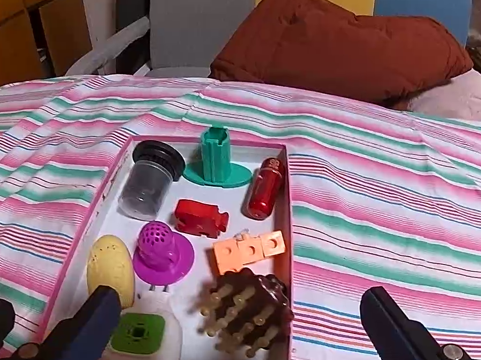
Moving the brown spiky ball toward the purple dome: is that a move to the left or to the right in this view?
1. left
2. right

1. left

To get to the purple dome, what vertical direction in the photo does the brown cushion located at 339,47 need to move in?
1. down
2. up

1. down

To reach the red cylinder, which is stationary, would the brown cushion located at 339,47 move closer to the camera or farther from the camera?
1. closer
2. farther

1. closer

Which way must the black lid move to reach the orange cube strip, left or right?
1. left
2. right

2. right

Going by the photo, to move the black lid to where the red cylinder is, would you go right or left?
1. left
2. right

2. right

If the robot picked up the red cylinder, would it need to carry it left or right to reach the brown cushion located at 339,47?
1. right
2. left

1. right

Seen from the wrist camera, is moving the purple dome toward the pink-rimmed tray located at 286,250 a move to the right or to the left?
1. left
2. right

2. right

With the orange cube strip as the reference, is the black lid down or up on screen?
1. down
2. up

2. up

